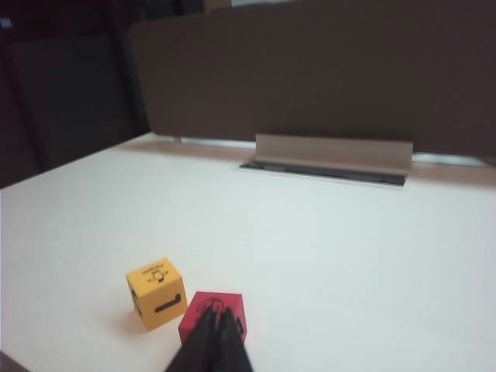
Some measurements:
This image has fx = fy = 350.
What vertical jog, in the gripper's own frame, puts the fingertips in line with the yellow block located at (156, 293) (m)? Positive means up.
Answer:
-0.221
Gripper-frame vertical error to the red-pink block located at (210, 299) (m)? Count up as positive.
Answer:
-0.204
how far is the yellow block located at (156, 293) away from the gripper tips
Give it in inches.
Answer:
12.5
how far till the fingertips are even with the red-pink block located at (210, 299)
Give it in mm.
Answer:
181
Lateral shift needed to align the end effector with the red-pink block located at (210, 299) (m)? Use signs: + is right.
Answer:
-0.037
